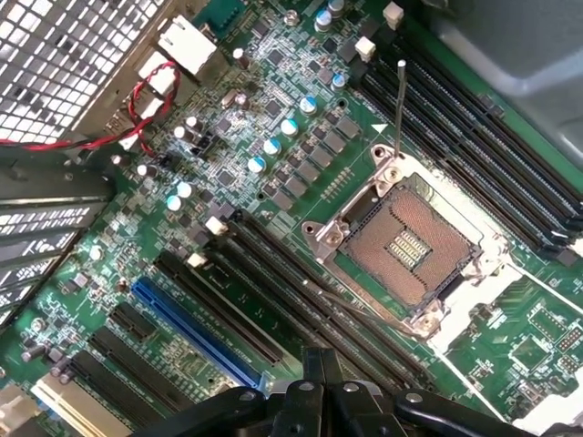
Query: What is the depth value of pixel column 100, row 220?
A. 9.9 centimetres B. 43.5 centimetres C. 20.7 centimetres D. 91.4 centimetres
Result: C.
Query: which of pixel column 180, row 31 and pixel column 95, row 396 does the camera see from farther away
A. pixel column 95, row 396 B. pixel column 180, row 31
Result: A.
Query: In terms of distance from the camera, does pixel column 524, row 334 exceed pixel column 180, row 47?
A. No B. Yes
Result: B.
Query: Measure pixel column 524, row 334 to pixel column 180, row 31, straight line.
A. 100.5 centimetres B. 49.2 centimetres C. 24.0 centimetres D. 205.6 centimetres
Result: C.
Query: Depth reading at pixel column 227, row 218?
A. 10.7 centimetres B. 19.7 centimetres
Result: B.
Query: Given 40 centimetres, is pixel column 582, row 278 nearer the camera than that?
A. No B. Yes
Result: B.
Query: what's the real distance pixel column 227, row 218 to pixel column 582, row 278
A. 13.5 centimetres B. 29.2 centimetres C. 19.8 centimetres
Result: C.
